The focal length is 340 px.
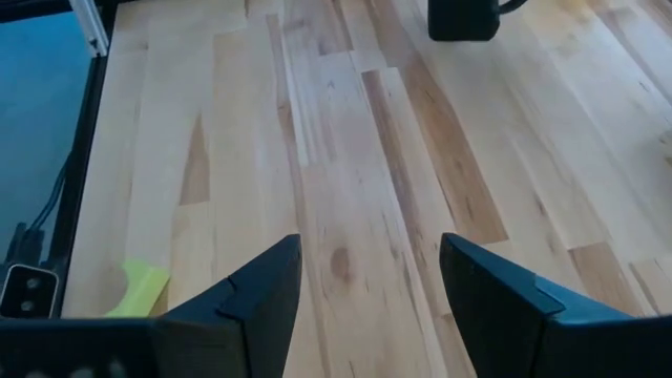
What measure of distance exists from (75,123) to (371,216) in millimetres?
365

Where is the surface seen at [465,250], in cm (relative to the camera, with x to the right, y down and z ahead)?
(3.3, 1.6, 9.1)

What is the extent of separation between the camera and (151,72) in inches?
16.89

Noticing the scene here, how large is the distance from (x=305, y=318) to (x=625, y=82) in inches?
16.84

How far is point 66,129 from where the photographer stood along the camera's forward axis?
39.4 cm

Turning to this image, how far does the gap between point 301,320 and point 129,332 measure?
26.8 centimetres

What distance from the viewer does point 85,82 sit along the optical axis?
42.7cm

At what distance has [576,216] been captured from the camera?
313 millimetres

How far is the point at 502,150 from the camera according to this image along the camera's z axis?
0.35 metres

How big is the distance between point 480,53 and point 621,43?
0.17 meters

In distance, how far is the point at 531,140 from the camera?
1.159 feet

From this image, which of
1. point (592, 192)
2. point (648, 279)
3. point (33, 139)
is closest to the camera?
point (648, 279)

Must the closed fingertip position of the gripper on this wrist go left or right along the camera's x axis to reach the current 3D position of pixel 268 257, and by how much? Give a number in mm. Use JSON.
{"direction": "left", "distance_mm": 30}

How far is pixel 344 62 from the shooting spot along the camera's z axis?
418mm

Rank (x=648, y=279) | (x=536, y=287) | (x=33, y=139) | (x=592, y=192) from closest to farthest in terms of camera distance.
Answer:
(x=536, y=287) → (x=648, y=279) → (x=592, y=192) → (x=33, y=139)

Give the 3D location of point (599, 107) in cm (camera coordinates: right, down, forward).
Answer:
(27.8, -8.9, 36.6)

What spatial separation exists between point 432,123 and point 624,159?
0.628 feet

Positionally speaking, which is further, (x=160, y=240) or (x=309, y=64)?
(x=309, y=64)

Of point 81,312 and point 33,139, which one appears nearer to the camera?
point 81,312

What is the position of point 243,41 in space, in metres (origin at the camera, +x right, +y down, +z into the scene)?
(-0.131, -0.195, 0.446)

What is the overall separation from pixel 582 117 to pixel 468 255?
36.8 centimetres

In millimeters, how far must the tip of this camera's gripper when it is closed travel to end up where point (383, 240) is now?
208

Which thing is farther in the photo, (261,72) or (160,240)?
(261,72)

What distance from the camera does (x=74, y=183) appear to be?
1.179 ft

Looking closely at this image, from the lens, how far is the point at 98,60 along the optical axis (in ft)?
1.46

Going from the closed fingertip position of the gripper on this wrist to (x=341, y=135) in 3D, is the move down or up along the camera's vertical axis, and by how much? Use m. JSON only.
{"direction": "up", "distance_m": 0.077}

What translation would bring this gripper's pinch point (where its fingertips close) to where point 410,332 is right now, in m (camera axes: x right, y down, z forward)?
(0.044, 0.098, 0.169)
